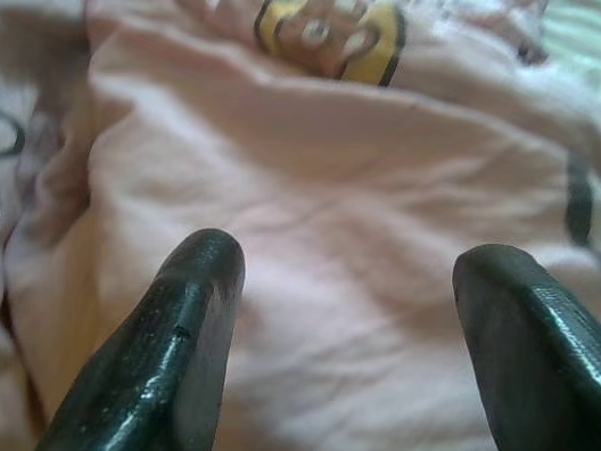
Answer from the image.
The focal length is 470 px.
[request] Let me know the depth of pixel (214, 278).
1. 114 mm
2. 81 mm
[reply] 2. 81 mm
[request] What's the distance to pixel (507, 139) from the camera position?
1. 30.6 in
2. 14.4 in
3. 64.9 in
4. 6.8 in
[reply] 4. 6.8 in
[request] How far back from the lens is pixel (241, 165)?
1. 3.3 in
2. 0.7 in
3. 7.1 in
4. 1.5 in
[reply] 3. 7.1 in
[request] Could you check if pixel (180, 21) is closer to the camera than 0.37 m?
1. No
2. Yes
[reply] 2. Yes
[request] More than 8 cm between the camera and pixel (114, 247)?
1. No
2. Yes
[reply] 2. Yes
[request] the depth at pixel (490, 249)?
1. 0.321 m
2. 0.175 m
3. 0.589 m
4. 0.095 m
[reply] 4. 0.095 m
